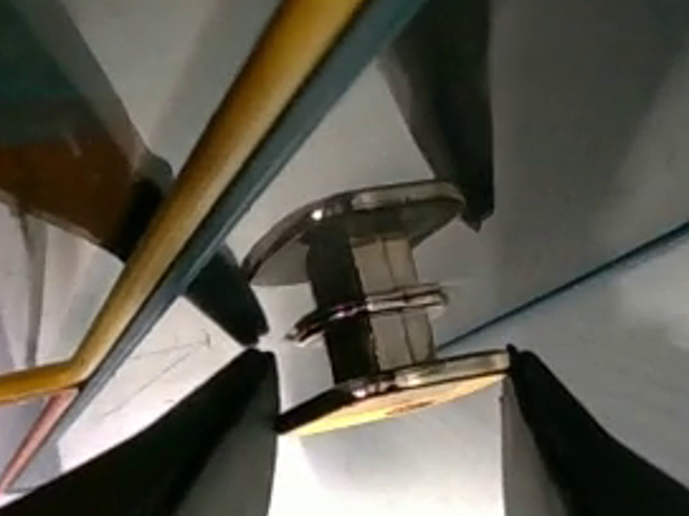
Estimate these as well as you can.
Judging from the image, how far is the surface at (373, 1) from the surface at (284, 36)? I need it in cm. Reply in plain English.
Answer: The surface at (284, 36) lies at a distance from the surface at (373, 1) of about 0.8 cm.
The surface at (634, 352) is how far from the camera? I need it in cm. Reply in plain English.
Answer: The z-distance from the camera to the surface at (634, 352) is 15.7 cm.
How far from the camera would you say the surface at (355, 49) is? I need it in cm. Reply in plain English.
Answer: The z-distance from the camera to the surface at (355, 49) is 6.7 cm.
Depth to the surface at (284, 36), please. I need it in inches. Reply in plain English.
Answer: The range from the camera to the surface at (284, 36) is 2.6 in.
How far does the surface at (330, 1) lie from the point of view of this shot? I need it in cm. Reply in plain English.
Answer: Seen from the camera, the surface at (330, 1) lies at a depth of 6.2 cm.
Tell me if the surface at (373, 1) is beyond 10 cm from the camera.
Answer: No
